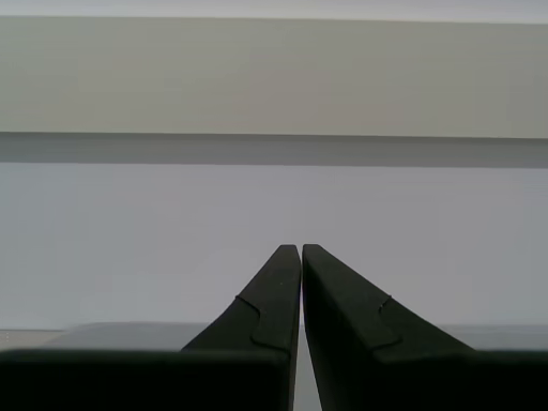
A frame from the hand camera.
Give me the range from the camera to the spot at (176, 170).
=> 510 millimeters
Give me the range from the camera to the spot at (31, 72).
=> 407 millimeters
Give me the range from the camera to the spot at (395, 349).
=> 58 millimeters
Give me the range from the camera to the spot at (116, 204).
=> 524 millimeters
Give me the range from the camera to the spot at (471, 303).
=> 598 millimeters
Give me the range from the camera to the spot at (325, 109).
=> 435 millimeters
